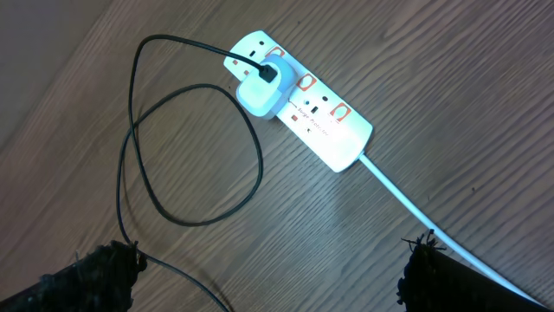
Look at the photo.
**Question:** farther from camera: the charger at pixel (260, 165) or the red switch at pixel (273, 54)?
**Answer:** The charger.

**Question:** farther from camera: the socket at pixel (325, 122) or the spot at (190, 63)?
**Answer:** The spot at (190, 63).

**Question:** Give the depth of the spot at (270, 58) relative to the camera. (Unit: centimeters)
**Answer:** About 30.7 cm.

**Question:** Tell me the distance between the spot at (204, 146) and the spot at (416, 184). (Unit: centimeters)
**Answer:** About 27.0 cm, straight-line.

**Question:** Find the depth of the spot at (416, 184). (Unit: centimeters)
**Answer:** Depth: 30.6 cm.

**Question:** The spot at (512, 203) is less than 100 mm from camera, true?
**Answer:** No

